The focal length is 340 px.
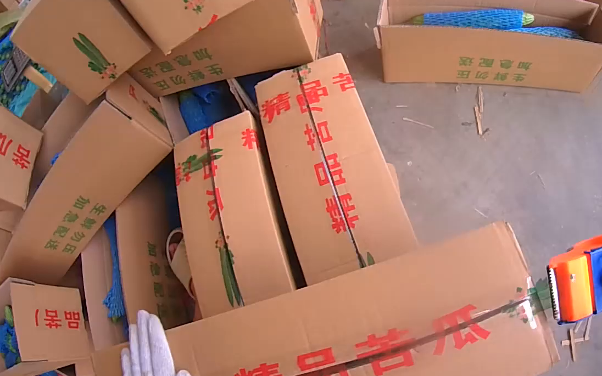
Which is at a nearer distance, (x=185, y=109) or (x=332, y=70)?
(x=332, y=70)

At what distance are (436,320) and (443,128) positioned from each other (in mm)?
570

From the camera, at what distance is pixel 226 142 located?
20.28 inches

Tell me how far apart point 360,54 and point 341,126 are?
0.454 meters

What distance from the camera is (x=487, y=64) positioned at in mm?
629

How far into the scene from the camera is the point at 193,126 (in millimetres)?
748

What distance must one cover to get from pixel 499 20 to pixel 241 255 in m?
0.714

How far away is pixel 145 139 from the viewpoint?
56.9 cm

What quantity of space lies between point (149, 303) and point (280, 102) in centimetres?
46.3

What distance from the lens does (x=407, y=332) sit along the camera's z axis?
245 millimetres

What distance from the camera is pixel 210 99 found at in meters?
0.736

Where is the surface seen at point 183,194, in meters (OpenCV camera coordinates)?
(-0.189, 0.008, 0.515)

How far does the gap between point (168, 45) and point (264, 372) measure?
0.415 meters

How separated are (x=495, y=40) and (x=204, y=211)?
2.139ft

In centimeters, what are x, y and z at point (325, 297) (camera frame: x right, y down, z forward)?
(1.8, 9.5, 28.5)

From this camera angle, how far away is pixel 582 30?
546 mm

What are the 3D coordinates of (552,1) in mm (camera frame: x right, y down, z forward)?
(533, -464, 533)

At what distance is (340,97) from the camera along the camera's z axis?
1.627 ft

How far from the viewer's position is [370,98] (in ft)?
2.535
